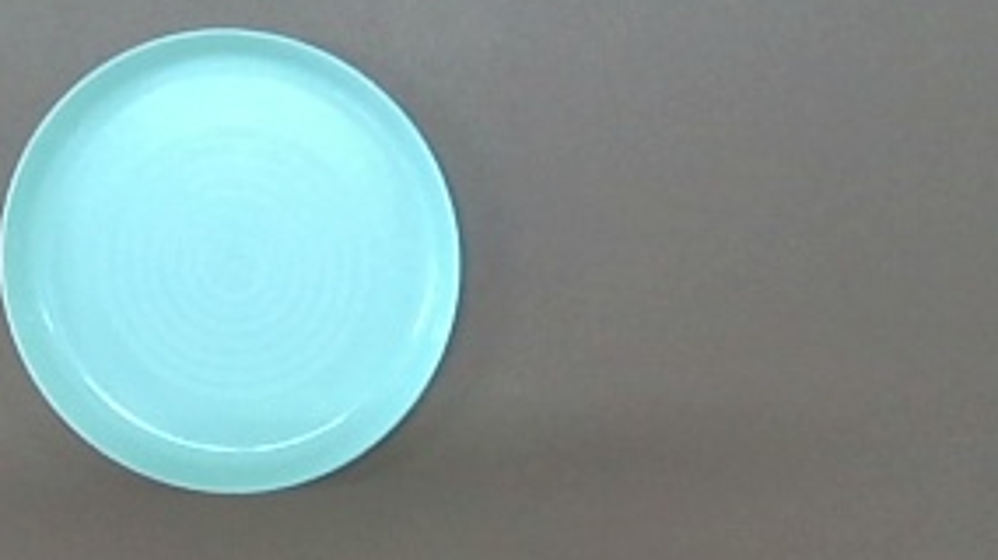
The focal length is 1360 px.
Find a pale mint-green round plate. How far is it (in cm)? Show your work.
Position in the image: (229, 239)
Edge pixels: (1, 262), (460, 262)
Size in the image = 460 - 1 = 459 px
Actual size ≈ 18.7 cm
Distance = focal length * actual size / size in the image = 1360 * 18.7 / 459 = 55.4 cm
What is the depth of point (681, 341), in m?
0.57
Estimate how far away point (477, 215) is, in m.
0.56
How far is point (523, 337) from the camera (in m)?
0.57
